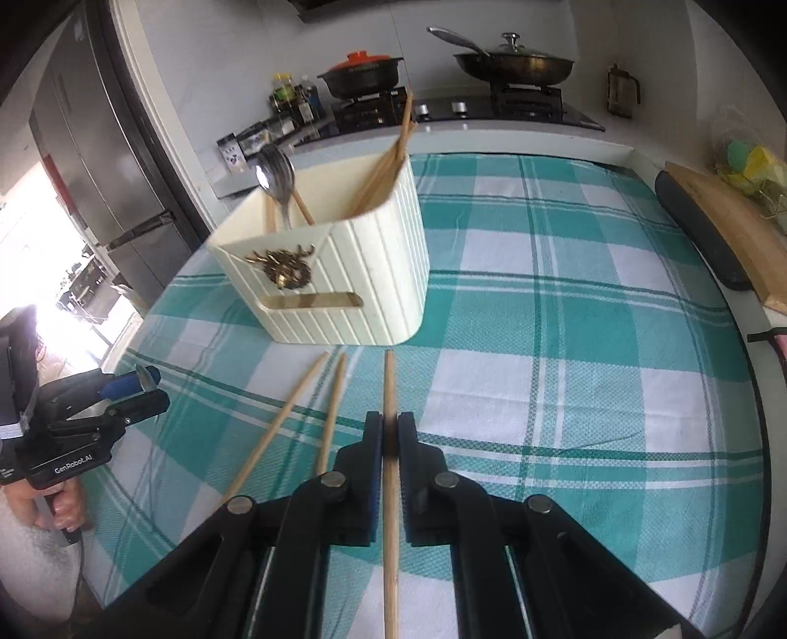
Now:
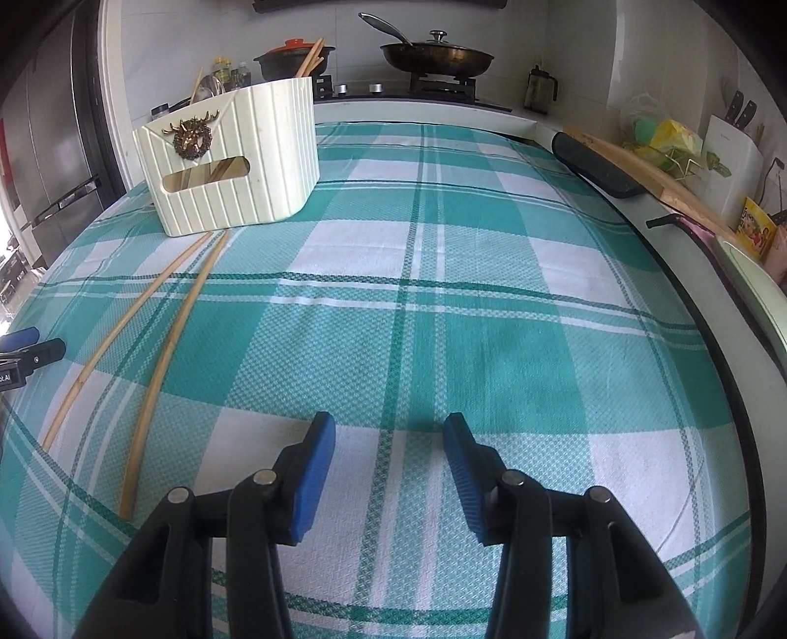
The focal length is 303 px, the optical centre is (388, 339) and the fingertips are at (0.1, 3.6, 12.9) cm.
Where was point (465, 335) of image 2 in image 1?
[567, 511]
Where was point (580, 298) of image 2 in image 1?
[669, 452]
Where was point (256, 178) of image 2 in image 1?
[371, 313]
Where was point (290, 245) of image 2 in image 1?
[416, 388]
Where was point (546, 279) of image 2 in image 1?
[646, 431]
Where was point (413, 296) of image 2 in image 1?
[533, 469]
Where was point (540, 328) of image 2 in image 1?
[626, 499]
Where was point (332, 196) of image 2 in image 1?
[449, 303]
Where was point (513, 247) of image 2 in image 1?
[624, 389]
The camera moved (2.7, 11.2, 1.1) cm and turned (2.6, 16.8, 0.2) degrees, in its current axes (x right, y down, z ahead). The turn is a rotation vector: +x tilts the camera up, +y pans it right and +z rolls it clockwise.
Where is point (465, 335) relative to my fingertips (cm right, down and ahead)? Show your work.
Same point in image 1: (567, 511)
Lens distortion: too large to triangulate
Depth by eye ≈ 14.6 cm
Right of the camera = (x - centre x) · depth / focal length = (465 - 388) · 14.6 / 303 = 3.7 cm
Down from the camera = (y - centre y) · depth / focal length = (335 - 339) · 14.6 / 303 = -0.2 cm
From the fingertips = (right, down, depth) - fingertips = (3.7, -0.2, 14.6) - (0.1, 3.6, 12.9) = (3.6, -3.8, 1.7) cm
Between the fingers? no
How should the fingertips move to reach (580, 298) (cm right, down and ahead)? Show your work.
Same point in image 1: (669, 452)
Lens distortion: too large to triangulate
Depth by eye ≈ 16.7 cm
Right of the camera ≈ 12.5 cm
Down from the camera ≈ -2.7 cm
From the fingertips = (right, down, depth) - fingertips = (12.5, -2.7, 16.7) - (0.1, 3.6, 12.9) = (12.4, -6.3, 3.8) cm
Between the fingers? no
